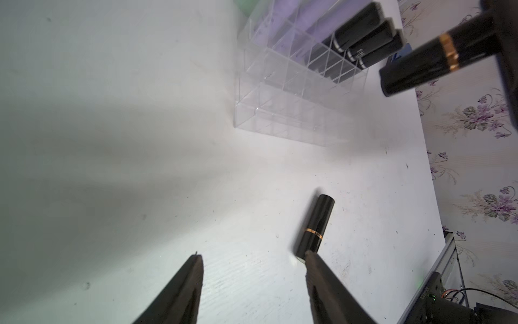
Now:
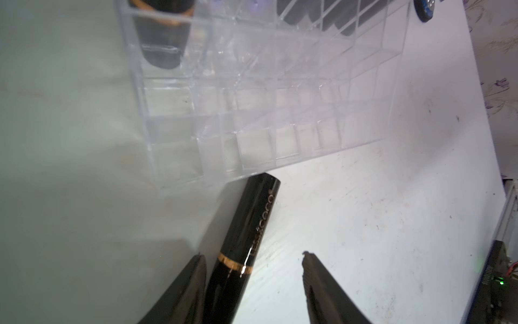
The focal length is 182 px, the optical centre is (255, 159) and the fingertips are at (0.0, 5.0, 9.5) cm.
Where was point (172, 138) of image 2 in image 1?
[246, 104]
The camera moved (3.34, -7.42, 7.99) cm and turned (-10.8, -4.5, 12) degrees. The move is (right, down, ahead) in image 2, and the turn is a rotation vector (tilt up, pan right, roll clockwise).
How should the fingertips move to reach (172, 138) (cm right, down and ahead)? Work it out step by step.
In image 1: (246, 104)
Lens distortion: small
Without the rotation = (246, 104) rotated by (10.8, 4.5, -12) degrees = (244, 66)
Shift in x = 244 − 172 = 72 px
Pixels from centre = 244 − 255 = -11 px
Depth = (focal length × move right − pixels from centre × move ahead) / shift = (182 × 3.34 − (-11) × 7.99) / 72 = (607.88 − (-87.89)) / 72 = 695.77 / 72 = 9.7 cm
Right of the camera = (x − centre x) × depth / focal length = (172 − 255) × 9.7 / 182 = -4.4 cm
Down from the camera = (y − centre y) × depth / focal length = (138 − 159) × 9.7 / 182 = -1.1 cm
From the fingertips = (right, down, depth) − fingertips = (-4.4, -1.1, 9.7) − (0.0, 5.0, 9.5) = (-4.4, -6.1, 0.2) cm
Would closing now pinch that exact spot? no
